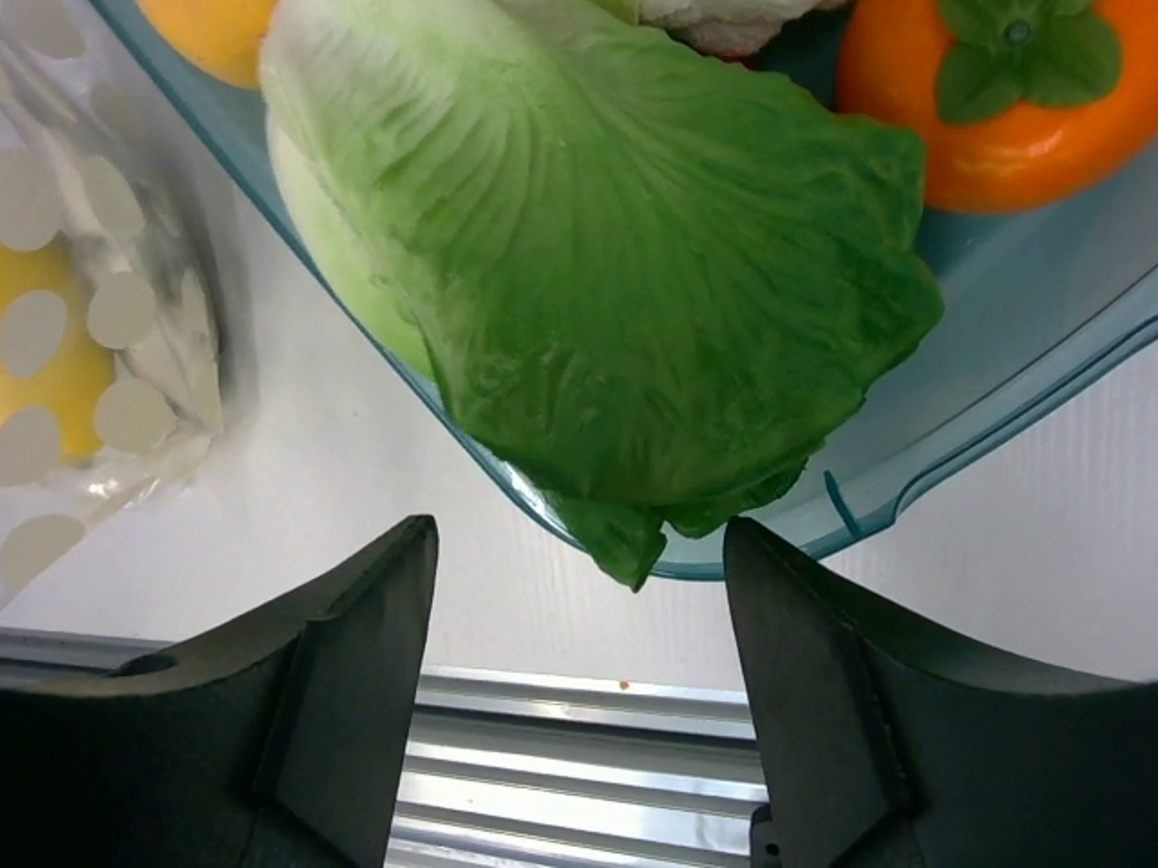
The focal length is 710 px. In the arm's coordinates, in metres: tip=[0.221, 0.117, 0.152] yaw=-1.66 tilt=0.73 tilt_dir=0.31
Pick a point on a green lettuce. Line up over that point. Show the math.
Green lettuce: at (648, 266)
Where the gripper would land: (591, 521)
Offset right in the picture ≈ 0.015 m
Offset up in the picture ≈ 0.054 m
Picture right, in the arm's axes = (cos(yaw), sin(yaw)) = (cos(-1.66), sin(-1.66)) = (-0.089, -0.996)
Picture up, in the arm's axes = (-sin(yaw), cos(yaw)) = (0.996, -0.089)
Move = offset right × picture right + offset up × picture up = 0.015 × (-0.089, -0.996) + 0.054 × (0.996, -0.089) = (0.052, -0.020) m
Target = tip + move = (0.221, 0.117) + (0.052, -0.020) = (0.273, 0.097) m
Distance to move = √(0.052² + (-0.020)²) = 0.056 m
Lined up already (within 0.02 m)? 0.056 ≥ 0.02, so no
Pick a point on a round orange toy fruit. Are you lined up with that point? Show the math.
Round orange toy fruit: at (1026, 98)
Where the gripper would land: (591, 521)
Offset right in the picture ≈ 0.092 m
Offset up in the picture ≈ 0.097 m
Picture right, in the arm's axes = (cos(yaw), sin(yaw)) = (cos(-1.66), sin(-1.66)) = (-0.089, -0.996)
Picture up, in the arm's axes = (-sin(yaw), cos(yaw)) = (0.996, -0.089)
Move = offset right × picture right + offset up × picture up = 0.092 × (-0.089, -0.996) + 0.097 × (0.996, -0.089) = (0.088, -0.100) m
Target = tip + move = (0.221, 0.117) + (0.088, -0.100) = (0.309, 0.017) m
Distance to move = √(0.088² + (-0.100)²) = 0.133 m
Lined up (within 0.02 m)? 0.133 ≥ 0.02, so no
